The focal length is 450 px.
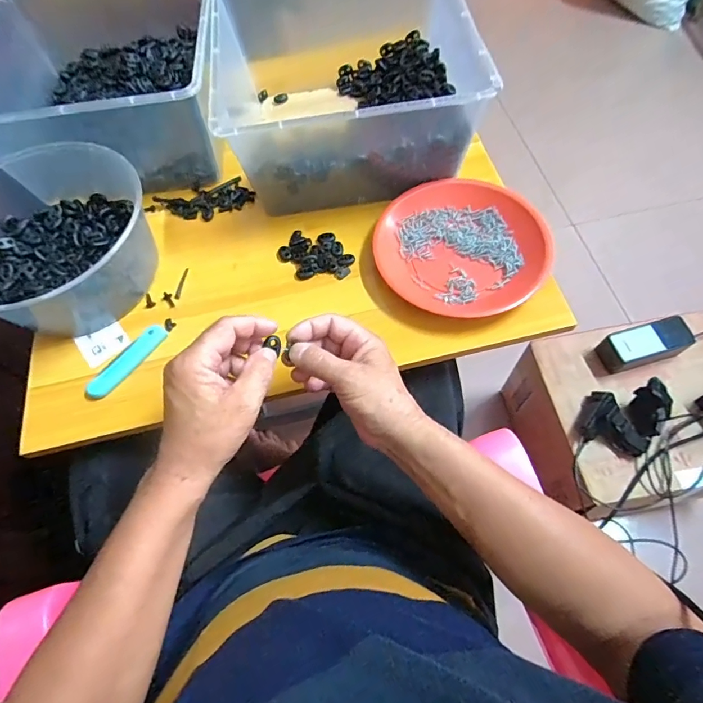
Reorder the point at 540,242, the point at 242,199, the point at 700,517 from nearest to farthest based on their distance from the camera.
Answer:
the point at 540,242 → the point at 242,199 → the point at 700,517

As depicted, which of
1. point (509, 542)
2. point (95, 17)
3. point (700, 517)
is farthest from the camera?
point (700, 517)

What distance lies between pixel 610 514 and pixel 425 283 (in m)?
0.447

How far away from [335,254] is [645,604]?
43.4 centimetres

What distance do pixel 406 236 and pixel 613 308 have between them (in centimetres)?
77.7

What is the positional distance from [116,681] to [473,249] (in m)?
0.505

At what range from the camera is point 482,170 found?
1.958ft

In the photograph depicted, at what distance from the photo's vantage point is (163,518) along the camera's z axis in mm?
308

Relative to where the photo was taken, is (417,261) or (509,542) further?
(417,261)

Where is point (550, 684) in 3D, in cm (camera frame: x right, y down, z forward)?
(11.4, 19.1, 25.6)

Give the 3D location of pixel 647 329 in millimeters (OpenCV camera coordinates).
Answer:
(467, -35, 704)

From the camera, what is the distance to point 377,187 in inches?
22.50

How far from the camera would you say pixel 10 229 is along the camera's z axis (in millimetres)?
543

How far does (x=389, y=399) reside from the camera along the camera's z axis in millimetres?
358

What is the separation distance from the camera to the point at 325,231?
0.564 meters

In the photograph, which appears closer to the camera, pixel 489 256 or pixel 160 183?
pixel 489 256

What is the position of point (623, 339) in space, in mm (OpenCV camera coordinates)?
(430, -19, 705)

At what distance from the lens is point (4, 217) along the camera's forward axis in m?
0.546

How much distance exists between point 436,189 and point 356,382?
1.038 ft

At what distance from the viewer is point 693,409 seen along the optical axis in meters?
0.704

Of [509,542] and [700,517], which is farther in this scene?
[700,517]

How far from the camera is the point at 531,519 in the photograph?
34.2cm

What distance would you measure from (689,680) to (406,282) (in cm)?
39.5
